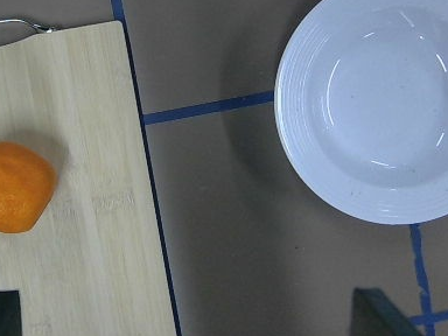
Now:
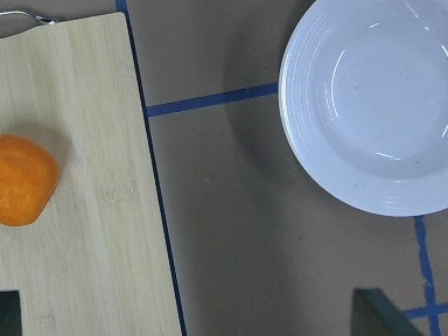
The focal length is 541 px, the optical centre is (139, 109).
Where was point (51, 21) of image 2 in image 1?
[49, 29]
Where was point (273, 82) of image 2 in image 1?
[269, 90]
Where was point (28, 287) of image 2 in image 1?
[25, 295]
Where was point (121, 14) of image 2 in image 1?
[119, 23]
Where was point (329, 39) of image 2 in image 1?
[325, 48]
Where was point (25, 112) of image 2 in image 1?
[22, 120]
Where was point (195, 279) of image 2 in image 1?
[191, 287]
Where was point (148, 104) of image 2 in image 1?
[145, 112]
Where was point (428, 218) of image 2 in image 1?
[424, 227]
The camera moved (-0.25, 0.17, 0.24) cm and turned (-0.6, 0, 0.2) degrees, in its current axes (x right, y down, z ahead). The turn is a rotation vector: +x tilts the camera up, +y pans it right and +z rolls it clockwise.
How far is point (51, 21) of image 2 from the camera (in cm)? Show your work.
In image 1: (49, 29)
Lens distortion: small
Without the rotation = (49, 29) rotated by (0.6, 0, -0.2) degrees = (49, 24)
Shift in y = 24 - 21 = 3 px, too small to triangulate
Depth by eye ≈ 49.5 cm
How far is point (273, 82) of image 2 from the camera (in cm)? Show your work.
In image 1: (269, 90)
Lens distortion: small
Without the rotation = (269, 90) rotated by (0.6, 0, -0.2) degrees = (269, 84)
Shift in x = 269 - 273 = -4 px, too small to triangulate
Depth by eye ≈ 50.3 cm
